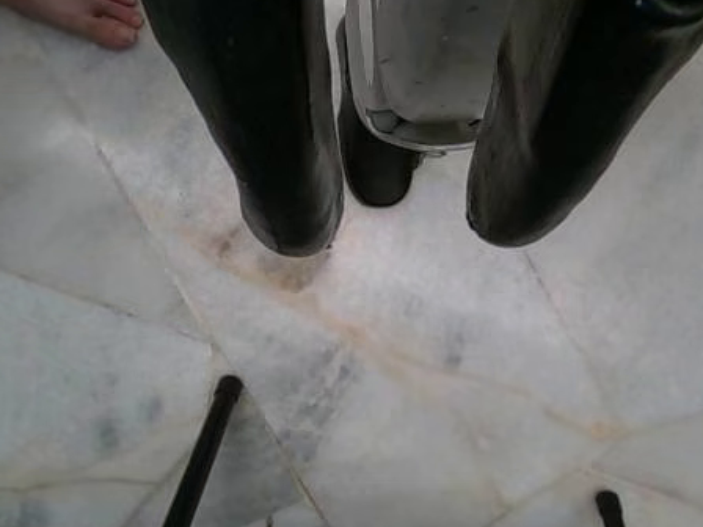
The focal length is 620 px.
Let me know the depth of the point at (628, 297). About 62.2 cm.
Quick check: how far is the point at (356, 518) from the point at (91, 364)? It comes to 30.1 cm.
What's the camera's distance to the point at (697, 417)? Approximately 62.2 cm.
